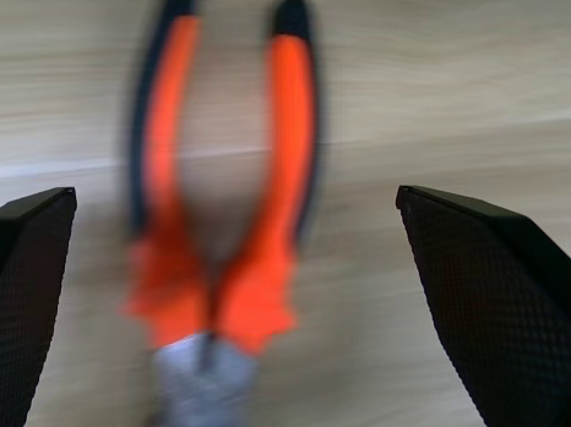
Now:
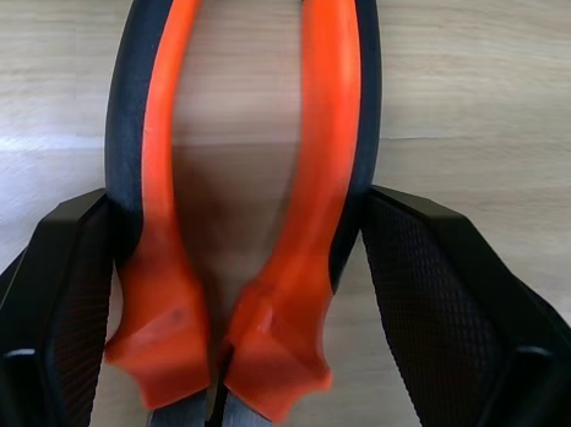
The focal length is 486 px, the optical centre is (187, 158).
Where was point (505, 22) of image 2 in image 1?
[359, 55]
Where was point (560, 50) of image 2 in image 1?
[401, 73]
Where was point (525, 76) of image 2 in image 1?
[377, 94]
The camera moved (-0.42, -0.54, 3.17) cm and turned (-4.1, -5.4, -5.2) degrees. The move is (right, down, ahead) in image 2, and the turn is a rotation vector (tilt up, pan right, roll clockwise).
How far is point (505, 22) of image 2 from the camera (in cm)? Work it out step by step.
Match in image 1: (359, 55)
Lens distortion: small
Corrected for the turn = (359, 55) rotated by (4.1, 5.4, 5.2) degrees = (427, 32)
Disparity in x = 427 - 505 = -78 px
Pixels from centre = 427 - 187 = 240 px
Depth = (focal length * move right - pixels from centre * move ahead) / disparity = (486 * (-0.42) - 240 * 3.17) / (-78) = (-204.12 - 760.8) / (-78) = -964.92 / (-78) = 12.4 cm
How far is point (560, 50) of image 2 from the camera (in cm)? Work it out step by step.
Match in image 1: (401, 73)
Lens distortion: small
Corrected for the turn = (401, 73) rotated by (4.1, 5.4, 5.2) degrees = (471, 55)
Disparity in x = 471 - 560 = -89 px
Pixels from centre = 471 - 187 = 284 px
Depth = (focal length * move right - pixels from centre * move ahead) / disparity = (486 * (-0.42) - 284 * 3.17) / (-89) = (-204.12 - 900.28) / (-89) = -1104.4 / (-89) = 12.4 cm
